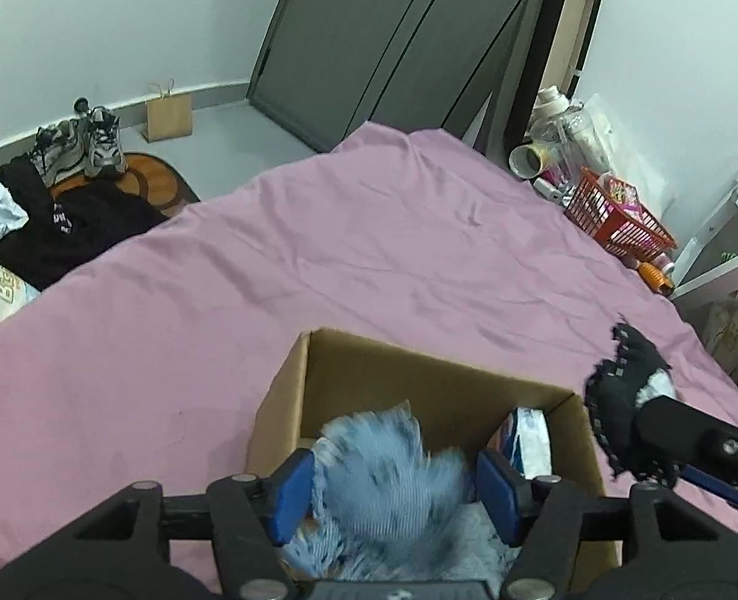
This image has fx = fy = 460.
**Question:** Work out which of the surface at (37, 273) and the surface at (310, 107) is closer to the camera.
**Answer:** surface at (37, 273)

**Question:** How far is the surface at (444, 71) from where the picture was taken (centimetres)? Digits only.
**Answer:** 107.5

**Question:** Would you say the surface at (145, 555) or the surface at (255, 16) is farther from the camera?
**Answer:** surface at (255, 16)

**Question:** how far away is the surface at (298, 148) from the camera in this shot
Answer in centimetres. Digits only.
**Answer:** 134.7

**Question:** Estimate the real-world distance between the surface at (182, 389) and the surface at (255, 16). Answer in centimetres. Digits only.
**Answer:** 137.6

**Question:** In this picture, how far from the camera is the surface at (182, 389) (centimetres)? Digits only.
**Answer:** 23.6

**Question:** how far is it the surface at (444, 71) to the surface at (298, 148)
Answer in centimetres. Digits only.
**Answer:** 50.7

